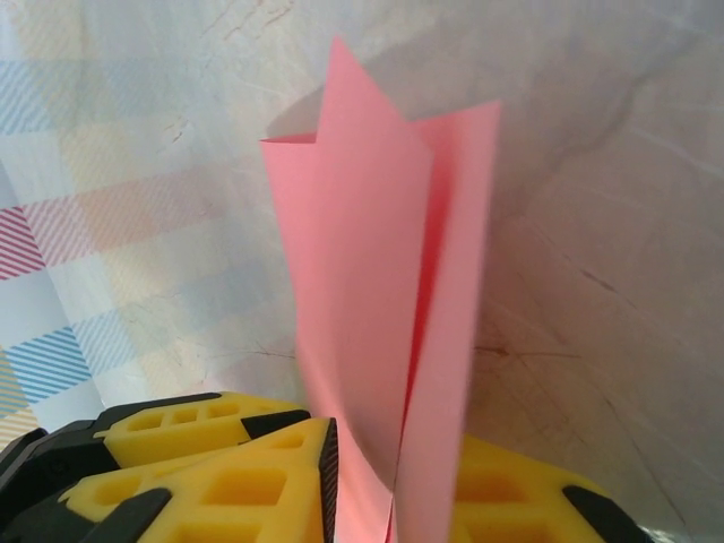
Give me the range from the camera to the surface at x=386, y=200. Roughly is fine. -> Approximately 8 centimetres
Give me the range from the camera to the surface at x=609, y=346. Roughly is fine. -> Approximately 7 centimetres
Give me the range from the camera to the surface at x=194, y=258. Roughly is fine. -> Approximately 18 centimetres
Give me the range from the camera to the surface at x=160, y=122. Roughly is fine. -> Approximately 16 centimetres
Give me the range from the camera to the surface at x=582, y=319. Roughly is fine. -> Approximately 7 centimetres
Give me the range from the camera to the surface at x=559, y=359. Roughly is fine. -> Approximately 7 centimetres
